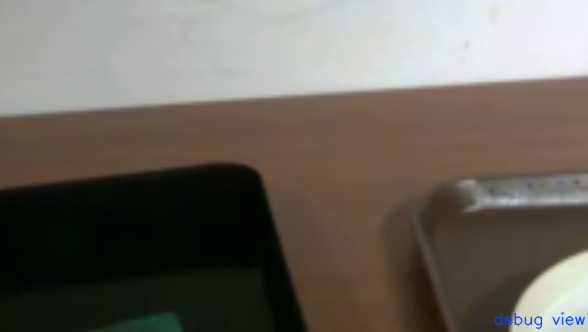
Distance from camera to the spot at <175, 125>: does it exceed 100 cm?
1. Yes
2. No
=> 2. No
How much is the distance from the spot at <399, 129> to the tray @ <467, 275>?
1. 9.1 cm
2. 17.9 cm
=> 2. 17.9 cm
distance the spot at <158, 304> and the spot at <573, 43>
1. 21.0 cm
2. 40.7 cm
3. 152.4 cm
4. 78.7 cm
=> 2. 40.7 cm
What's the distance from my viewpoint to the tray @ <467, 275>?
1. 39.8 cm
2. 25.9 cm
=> 1. 39.8 cm
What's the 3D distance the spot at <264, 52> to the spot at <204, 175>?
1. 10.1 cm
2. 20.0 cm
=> 2. 20.0 cm
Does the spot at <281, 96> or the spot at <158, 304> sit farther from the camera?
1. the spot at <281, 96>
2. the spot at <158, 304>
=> 1. the spot at <281, 96>
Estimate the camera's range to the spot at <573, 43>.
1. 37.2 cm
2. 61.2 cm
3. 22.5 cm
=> 2. 61.2 cm
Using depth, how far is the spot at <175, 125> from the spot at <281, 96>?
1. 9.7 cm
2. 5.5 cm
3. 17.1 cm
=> 1. 9.7 cm
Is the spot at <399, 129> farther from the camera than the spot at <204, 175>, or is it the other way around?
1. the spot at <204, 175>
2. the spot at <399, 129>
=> 2. the spot at <399, 129>
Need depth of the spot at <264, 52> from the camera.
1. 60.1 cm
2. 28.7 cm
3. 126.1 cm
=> 1. 60.1 cm
